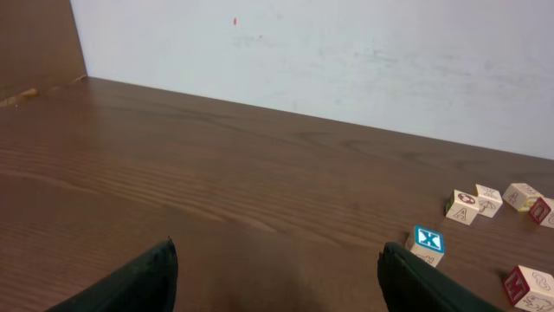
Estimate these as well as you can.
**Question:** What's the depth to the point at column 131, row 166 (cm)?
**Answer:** About 39.1cm.

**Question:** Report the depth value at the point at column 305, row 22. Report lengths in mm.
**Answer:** About 519mm.

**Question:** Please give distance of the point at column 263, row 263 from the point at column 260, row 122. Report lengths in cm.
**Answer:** About 32.3cm.

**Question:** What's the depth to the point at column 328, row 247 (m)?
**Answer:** About 0.312m.

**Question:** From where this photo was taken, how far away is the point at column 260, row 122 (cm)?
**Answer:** About 55.5cm.

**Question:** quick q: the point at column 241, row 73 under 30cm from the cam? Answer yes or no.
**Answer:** No.

